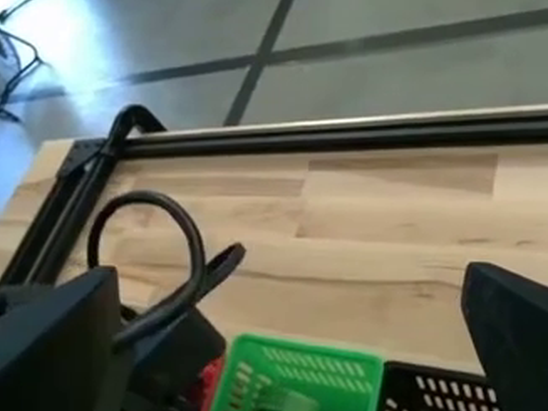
How much is the distance from the spot at (280, 329) to the spot at (96, 81)? (Unit: centimeters) Format: JSON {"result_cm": 268}
From the camera's point of view, is the spot at (280, 329) or the spot at (9, 349) farther away? Format: JSON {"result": "spot at (280, 329)"}
How far apart are the spot at (9, 349) and the spot at (267, 71) in real space, point to point? (Unit: centimeters) Format: JSON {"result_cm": 219}
Could you tell me how far apart the spot at (12, 10) and the spot at (369, 52) really are? (Unit: centimeters) Format: JSON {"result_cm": 303}
Give me the range from the camera to the spot at (369, 52). (Unit: centimeters) Format: JSON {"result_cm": 200}
